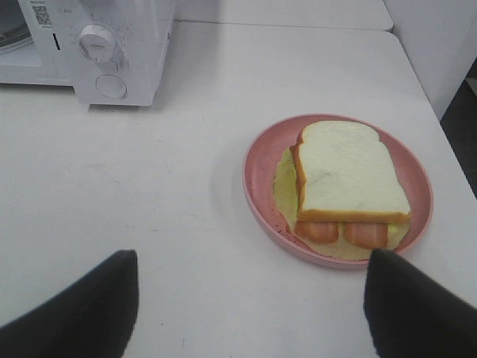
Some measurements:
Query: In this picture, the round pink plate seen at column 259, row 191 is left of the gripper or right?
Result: right
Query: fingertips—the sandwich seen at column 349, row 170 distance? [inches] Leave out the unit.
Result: 12.1
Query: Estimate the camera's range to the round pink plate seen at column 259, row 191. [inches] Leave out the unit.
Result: 17.4
